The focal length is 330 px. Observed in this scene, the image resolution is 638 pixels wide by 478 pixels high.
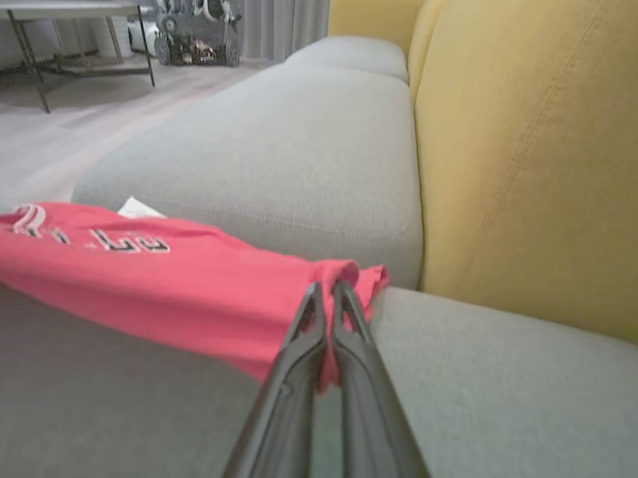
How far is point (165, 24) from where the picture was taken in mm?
2742

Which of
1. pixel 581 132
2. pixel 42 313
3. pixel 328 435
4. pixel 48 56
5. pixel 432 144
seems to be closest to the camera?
pixel 328 435

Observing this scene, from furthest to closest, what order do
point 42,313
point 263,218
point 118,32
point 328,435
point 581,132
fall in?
point 118,32 > point 263,218 > point 581,132 > point 42,313 > point 328,435

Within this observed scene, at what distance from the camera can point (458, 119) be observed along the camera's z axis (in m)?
0.472

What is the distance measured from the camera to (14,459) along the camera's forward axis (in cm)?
15.7

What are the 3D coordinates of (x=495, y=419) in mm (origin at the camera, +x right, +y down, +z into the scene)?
(117, 119, 203)

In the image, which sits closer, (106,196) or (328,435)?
(328,435)

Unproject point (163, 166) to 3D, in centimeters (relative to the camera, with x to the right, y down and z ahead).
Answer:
(-23.9, -11.1, 51.6)

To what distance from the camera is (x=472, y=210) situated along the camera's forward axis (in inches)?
14.58

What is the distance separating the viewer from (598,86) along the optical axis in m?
0.255

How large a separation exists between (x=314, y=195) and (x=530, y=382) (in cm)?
34.3

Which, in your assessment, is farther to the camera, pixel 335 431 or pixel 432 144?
pixel 432 144

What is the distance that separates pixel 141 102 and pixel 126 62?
1238 mm

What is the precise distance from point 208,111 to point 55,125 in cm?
136.1

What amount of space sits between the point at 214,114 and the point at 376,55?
133.3cm

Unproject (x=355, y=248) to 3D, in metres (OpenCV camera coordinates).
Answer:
(0.049, 0.014, 0.446)

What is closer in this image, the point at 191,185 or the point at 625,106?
the point at 625,106

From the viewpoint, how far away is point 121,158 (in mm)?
537

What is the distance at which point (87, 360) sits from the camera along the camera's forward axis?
0.690 feet

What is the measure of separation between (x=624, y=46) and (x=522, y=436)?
293 millimetres

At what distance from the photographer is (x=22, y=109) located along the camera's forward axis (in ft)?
5.687

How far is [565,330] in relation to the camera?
0.307 m

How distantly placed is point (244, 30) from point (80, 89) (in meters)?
1.746
